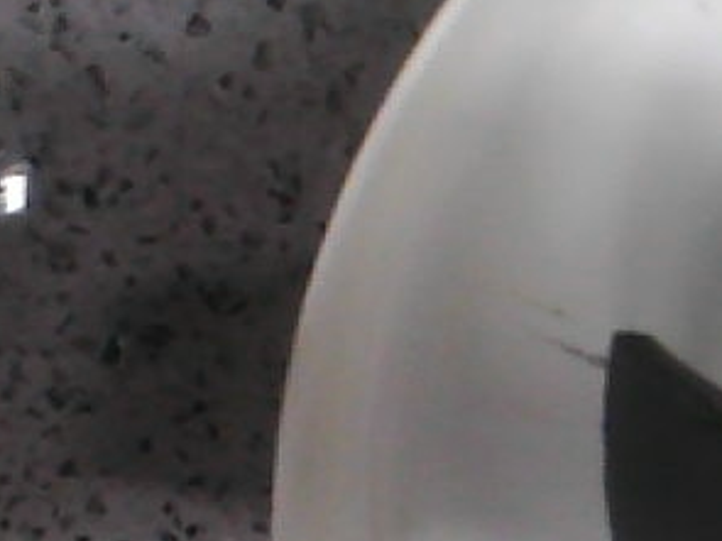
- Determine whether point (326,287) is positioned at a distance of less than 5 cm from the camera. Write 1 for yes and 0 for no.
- 0
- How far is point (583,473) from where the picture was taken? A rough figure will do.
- 14 cm
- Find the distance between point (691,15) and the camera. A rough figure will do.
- 12 cm
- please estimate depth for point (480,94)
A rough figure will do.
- 12 cm
